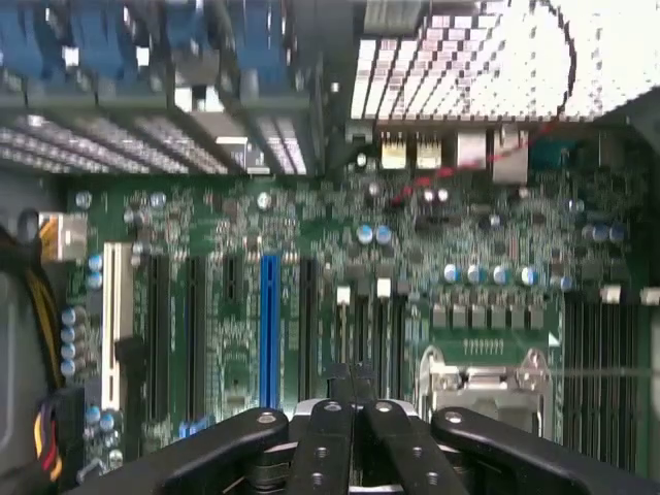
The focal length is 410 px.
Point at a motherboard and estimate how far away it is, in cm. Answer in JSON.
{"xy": [255, 283], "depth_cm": 22.3}
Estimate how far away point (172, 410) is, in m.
0.223
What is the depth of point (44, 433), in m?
0.189
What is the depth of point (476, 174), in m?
0.207
